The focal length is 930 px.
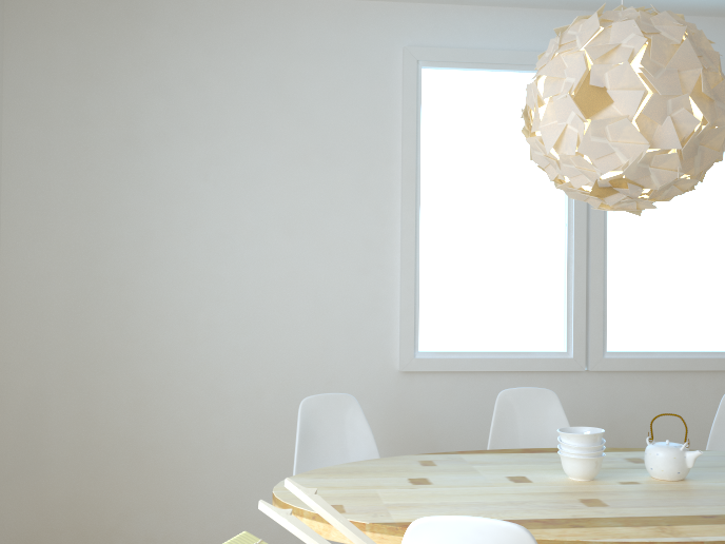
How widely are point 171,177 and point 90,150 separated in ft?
1.30

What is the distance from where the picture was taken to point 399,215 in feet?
15.0

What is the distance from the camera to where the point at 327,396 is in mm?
3707

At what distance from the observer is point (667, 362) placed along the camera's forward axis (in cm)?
469

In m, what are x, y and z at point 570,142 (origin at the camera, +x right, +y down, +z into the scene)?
(0.61, -0.38, 2.72)

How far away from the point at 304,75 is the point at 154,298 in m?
1.29

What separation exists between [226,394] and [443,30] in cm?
207

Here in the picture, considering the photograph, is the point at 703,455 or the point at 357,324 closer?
the point at 703,455

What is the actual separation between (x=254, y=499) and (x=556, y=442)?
4.88 feet

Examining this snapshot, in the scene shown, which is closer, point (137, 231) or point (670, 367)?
point (137, 231)

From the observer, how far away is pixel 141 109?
14.4ft

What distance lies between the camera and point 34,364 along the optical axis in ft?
14.2

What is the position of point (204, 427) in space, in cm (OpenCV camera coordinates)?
(-75, 74, 445)

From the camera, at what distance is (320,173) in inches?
177

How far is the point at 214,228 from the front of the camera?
14.6ft

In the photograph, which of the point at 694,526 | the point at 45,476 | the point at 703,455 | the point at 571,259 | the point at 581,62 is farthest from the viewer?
the point at 571,259

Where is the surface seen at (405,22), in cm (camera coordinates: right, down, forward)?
(21, -122, 455)

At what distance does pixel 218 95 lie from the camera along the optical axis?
444 centimetres

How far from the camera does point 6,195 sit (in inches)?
170

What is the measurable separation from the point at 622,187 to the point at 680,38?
1.48 ft

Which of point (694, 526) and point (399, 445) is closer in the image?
point (694, 526)

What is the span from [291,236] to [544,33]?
5.33 feet

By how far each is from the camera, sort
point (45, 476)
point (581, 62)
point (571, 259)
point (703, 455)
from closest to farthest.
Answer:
point (581, 62)
point (703, 455)
point (45, 476)
point (571, 259)
